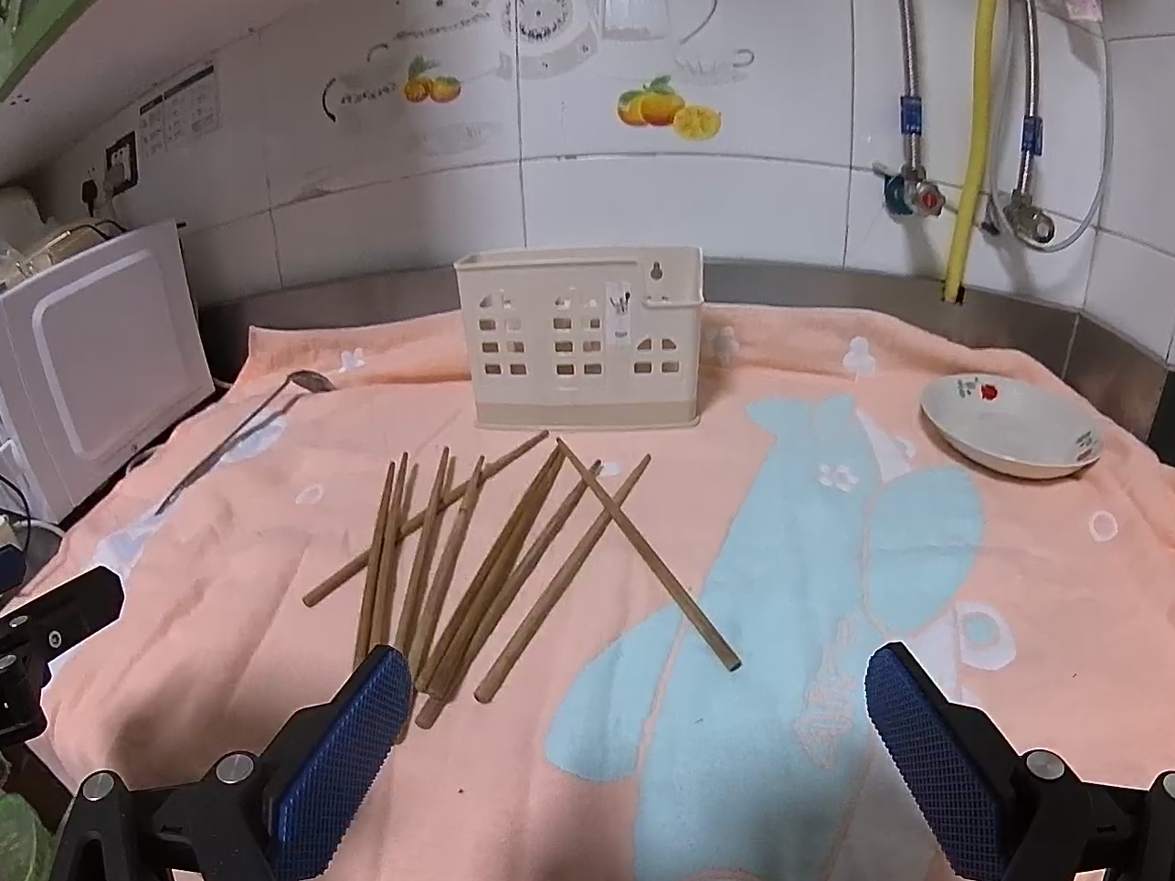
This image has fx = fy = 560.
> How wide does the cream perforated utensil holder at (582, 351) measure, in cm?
19.3 cm.
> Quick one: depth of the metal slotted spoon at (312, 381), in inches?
20.9 in.
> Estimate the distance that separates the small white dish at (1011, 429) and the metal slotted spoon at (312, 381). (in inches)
28.3 in.
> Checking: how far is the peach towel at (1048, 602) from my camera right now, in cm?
27.6 cm.
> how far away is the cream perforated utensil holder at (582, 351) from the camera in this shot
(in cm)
43.2 cm.
